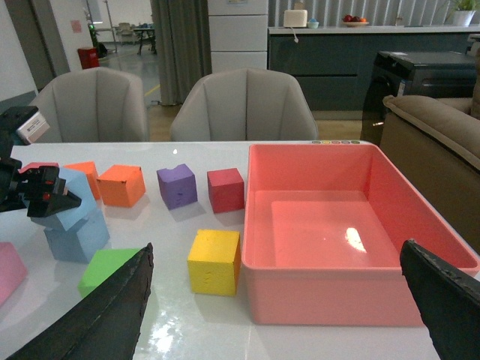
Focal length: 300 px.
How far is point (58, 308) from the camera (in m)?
0.392
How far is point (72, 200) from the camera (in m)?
0.400
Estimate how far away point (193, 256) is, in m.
0.379
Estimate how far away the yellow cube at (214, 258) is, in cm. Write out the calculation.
Physical size: about 8.5 cm
Opposite edges: (212, 293), (216, 230)
Size in pixels = sqrt((216 - 212)^2 + (293 - 230)^2) = 63 px
Depth = focal length * physical size / size in pixels = 300 * 8.5 / 63 = 40.5 cm
